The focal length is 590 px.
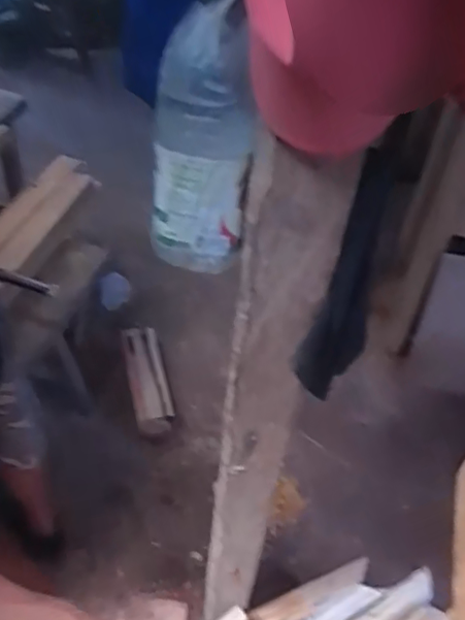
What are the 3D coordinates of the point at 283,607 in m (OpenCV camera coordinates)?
(0.109, 0.642, 1.267)

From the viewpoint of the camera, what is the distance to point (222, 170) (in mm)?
526

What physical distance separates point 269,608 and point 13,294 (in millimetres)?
1004

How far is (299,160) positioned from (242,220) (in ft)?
0.328

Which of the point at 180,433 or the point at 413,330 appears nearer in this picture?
the point at 180,433

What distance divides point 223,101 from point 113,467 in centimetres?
152.4

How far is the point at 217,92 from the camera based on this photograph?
0.491 metres

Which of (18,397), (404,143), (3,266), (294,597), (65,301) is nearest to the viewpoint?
(404,143)

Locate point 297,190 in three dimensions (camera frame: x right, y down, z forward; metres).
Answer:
(0.057, -0.105, 0.519)

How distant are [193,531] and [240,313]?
1.264m

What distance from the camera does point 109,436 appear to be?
1802mm

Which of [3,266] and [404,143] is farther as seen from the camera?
[3,266]

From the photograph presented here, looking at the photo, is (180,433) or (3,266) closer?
(3,266)

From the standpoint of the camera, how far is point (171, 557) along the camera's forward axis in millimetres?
1547

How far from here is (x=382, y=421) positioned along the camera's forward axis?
1.874 m

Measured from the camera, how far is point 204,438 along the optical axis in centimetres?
184.7

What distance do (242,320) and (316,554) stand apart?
1.130 meters

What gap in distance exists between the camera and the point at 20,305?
1.622 meters

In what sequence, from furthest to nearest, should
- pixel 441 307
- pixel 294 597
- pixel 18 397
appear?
pixel 441 307 → pixel 294 597 → pixel 18 397

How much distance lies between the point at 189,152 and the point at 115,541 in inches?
51.88

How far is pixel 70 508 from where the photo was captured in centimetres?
158.3

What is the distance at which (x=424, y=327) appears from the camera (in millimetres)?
1999

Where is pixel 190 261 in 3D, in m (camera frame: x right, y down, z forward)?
(-0.042, -0.048, 0.594)
